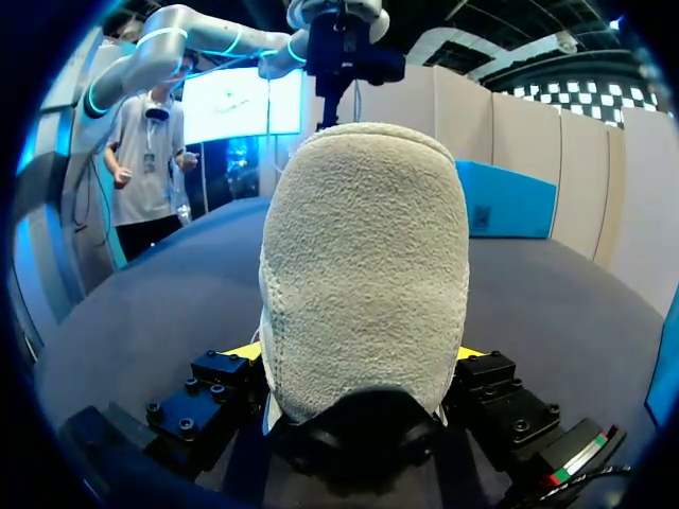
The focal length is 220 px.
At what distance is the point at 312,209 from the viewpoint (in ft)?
0.21

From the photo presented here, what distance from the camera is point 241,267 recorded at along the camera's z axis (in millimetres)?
257

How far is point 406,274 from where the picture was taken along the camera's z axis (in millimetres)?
62

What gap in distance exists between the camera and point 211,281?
22.2 centimetres

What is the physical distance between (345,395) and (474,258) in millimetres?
299

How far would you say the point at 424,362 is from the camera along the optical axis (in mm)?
61

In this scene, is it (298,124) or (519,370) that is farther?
(298,124)

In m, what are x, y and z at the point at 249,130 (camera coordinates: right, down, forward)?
(-0.861, -1.068, 1.468)

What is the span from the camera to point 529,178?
13.50 inches

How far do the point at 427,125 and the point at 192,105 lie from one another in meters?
1.96

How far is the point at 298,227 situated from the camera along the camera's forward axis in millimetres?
64

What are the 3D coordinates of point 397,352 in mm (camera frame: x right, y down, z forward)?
(12, 26, 59)

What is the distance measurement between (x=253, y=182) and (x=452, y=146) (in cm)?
188.2

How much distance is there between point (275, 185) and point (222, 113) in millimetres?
847

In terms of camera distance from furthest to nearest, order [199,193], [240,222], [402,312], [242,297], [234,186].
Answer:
[234,186] → [199,193] → [240,222] → [242,297] → [402,312]

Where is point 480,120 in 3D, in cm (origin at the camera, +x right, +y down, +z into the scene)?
(121.3, -135.9, 159.7)

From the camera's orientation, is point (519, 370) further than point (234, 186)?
No

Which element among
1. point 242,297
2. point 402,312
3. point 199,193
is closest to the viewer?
point 402,312

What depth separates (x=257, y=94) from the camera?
133.9 cm

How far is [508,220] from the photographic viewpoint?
1.242 feet

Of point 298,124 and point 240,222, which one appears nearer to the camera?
point 240,222

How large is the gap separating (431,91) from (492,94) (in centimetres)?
83.9

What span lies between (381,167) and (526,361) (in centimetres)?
16.8
